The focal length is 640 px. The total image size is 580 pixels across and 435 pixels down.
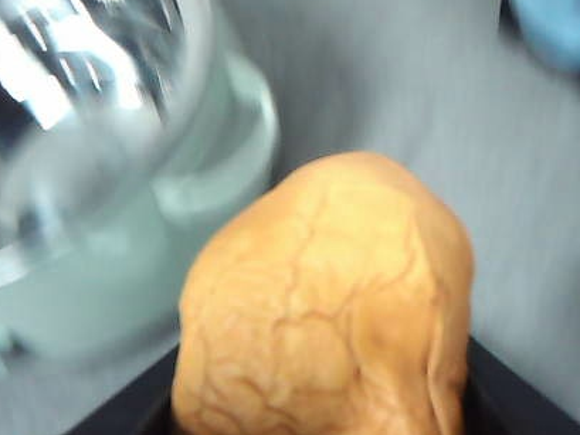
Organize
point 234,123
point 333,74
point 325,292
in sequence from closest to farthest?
point 325,292
point 234,123
point 333,74

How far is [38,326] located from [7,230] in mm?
113

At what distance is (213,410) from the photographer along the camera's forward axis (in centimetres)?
8.6

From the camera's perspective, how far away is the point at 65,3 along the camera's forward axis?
384 mm

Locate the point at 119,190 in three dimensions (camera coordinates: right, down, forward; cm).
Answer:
(-6.9, -1.1, 26.4)

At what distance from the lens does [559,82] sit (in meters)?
0.40

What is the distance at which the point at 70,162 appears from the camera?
1.329 ft

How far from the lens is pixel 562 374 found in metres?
0.33

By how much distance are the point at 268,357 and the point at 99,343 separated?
26.4 cm

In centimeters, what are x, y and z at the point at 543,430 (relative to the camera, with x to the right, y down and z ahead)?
(3.5, 2.9, 8.8)

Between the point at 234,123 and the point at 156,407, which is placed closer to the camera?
the point at 156,407

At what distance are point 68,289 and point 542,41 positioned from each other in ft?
0.90

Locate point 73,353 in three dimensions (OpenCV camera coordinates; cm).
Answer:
(-10.7, 6.8, 32.7)

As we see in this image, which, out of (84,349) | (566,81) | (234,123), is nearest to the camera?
(234,123)

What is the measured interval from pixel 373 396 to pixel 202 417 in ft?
0.07

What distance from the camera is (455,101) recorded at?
0.40 meters

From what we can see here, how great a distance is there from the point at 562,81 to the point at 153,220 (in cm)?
27.1

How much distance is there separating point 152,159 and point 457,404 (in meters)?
0.20

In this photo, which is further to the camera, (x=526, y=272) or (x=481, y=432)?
(x=526, y=272)

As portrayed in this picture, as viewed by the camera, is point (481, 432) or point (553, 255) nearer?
point (481, 432)

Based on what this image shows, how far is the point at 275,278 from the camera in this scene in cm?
8.9

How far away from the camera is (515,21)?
0.40 m

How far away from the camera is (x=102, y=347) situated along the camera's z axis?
33.3cm
